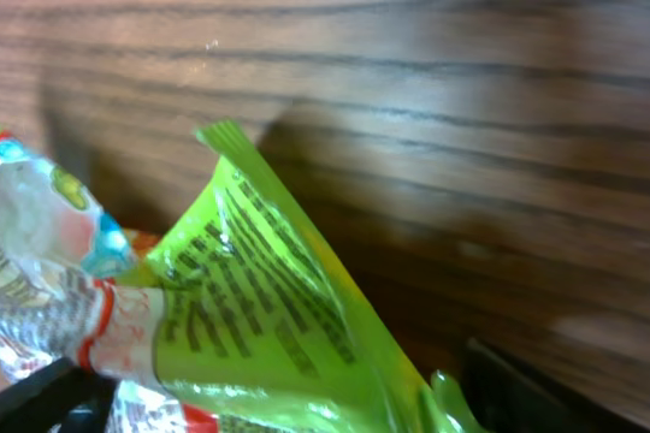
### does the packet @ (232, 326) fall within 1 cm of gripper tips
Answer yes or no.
no

